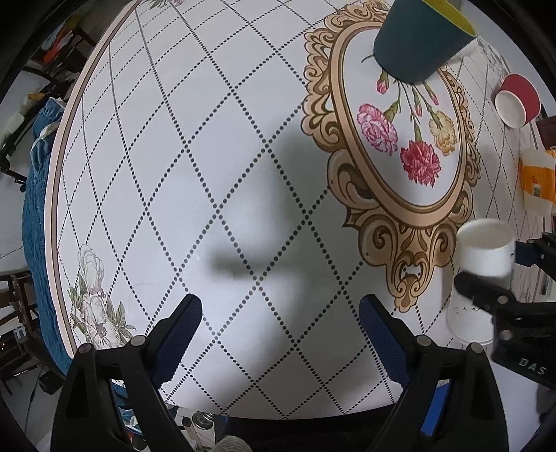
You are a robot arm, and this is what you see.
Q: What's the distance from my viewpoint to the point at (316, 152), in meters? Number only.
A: 0.228
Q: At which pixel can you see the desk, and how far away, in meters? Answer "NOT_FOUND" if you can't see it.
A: (195, 173), 0.228 m
